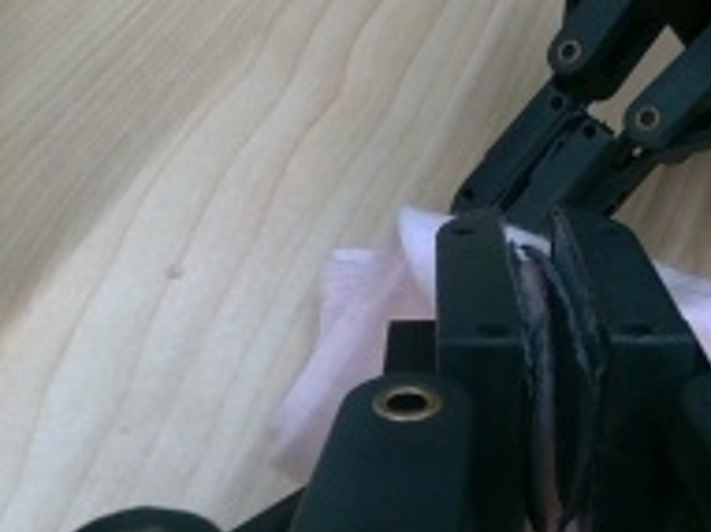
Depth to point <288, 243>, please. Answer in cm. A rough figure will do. ~21 centimetres
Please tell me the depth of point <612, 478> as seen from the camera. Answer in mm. ~77 millimetres
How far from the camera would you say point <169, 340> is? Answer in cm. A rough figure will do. ~19 centimetres
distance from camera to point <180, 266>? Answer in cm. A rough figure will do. ~20 centimetres
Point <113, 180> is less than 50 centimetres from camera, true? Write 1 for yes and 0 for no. 1
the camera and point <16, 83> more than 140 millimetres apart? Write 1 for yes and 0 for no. 1
